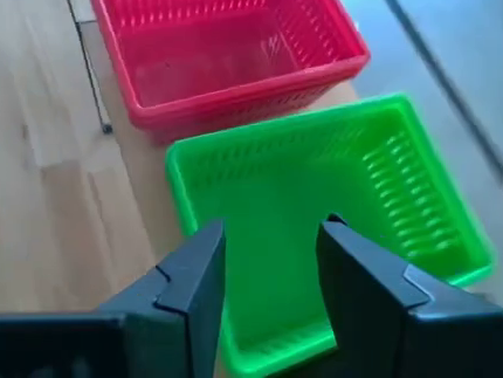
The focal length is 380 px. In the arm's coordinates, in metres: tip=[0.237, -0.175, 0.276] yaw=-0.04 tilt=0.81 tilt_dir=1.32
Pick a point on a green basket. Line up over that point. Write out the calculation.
Green basket: pixel (343, 159)
Going straight down, the gripper lands at: (184, 311)
Error right in the picture ≈ 0.100 m
Error up in the picture ≈ 0.098 m
Picture right, in the arm's axes = (cos(yaw), sin(yaw)) = (cos(-0.04), sin(-0.04)) = (0.999, -0.040)
Picture up, in the arm's axes = (-sin(yaw), cos(yaw)) = (0.040, 0.999)
Move = error right × picture right + error up × picture up = 0.100 × (0.999, -0.040) + 0.098 × (0.040, 0.999) = (0.104, 0.094) m
Target = tip + move = (0.237, -0.175) + (0.104, 0.094) = (0.341, -0.081) m
Distance to move = √(0.104² + 0.094²) = 0.140 m
Lined up before moving (within 0.02 m)? 0.140 ≥ 0.02, so no
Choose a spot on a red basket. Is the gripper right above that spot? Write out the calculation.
Red basket: pixel (234, 40)
Going straight down, the gripper lands at: (184, 311)
Error right in the picture ≈ 0.013 m
Error up in the picture ≈ 0.189 m
Picture right, in the arm's axes = (cos(yaw), sin(yaw)) = (cos(-0.04), sin(-0.04)) = (0.999, -0.040)
Picture up, in the arm's axes = (-sin(yaw), cos(yaw)) = (0.040, 0.999)
Move = error right × picture right + error up × picture up = 0.013 × (0.999, -0.040) + 0.189 × (0.040, 0.999) = (0.021, 0.188) m
Target = tip + move = (0.237, -0.175) + (0.021, 0.188) = (0.258, 0.013) m
Distance to move = √(0.021² + 0.188²) = 0.189 m
Lined up (within 0.02 m)? 0.189 ≥ 0.02, so no
